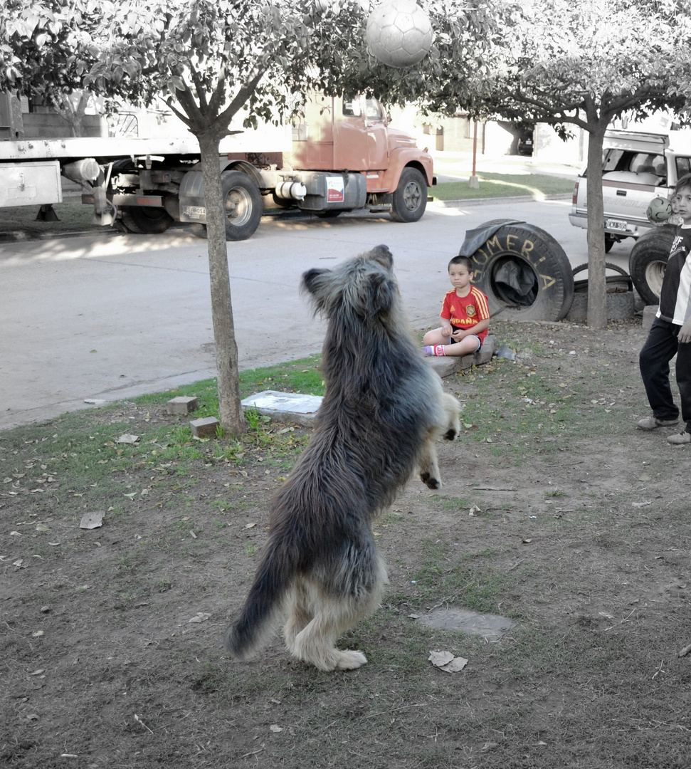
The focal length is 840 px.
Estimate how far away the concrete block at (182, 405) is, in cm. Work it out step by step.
Endpoints: (165, 405), (198, 405)
Real span ≈ 25.6 cm
Span in the image = 198 - 165 = 33 px
Distance from the camera = focal length × real span / span in the image = 840 × 25.6 / 33 = 651.6 cm
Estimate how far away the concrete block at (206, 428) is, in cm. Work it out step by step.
Endpoints: (189, 424), (219, 424)
Real span ≈ 21.1 cm
Span in the image = 219 - 189 = 30 px
Distance from the camera = focal length × real span / span in the image = 840 × 21.1 / 30 = 590.8 cm
